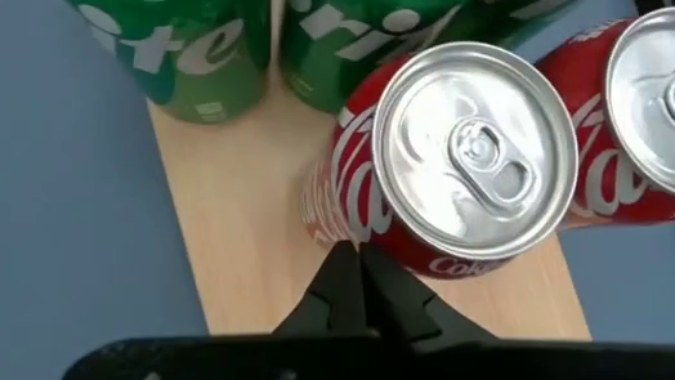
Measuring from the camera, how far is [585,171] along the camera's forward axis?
12.2 centimetres

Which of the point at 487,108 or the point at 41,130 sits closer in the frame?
the point at 487,108

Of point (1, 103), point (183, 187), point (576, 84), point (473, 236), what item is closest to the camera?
point (473, 236)

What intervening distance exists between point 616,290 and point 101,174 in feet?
1.108

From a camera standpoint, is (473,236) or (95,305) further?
(95,305)

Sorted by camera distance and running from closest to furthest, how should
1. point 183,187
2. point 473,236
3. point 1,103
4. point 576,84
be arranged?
point 473,236, point 576,84, point 183,187, point 1,103

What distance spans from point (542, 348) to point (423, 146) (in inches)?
2.85

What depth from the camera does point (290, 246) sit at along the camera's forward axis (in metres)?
0.210

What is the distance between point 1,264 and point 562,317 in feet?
1.017

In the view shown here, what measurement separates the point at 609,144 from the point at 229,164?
160 millimetres

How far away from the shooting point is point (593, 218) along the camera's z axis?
0.136m

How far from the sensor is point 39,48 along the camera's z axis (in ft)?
0.787

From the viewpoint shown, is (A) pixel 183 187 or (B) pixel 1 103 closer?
(A) pixel 183 187

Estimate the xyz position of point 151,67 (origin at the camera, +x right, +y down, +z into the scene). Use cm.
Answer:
(-6.0, -3.9, 13.2)

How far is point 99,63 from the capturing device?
245 mm

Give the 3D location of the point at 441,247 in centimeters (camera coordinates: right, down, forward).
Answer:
(2.4, 1.4, 9.9)

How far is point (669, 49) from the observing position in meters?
0.124

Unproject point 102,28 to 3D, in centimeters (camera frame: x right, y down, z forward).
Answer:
(-6.6, -4.5, 11.3)

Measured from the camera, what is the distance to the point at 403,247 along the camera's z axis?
108 millimetres

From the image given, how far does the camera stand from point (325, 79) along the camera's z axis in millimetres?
173

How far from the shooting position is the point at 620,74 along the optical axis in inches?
4.69

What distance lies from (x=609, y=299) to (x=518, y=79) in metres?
0.241

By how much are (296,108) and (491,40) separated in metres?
0.099
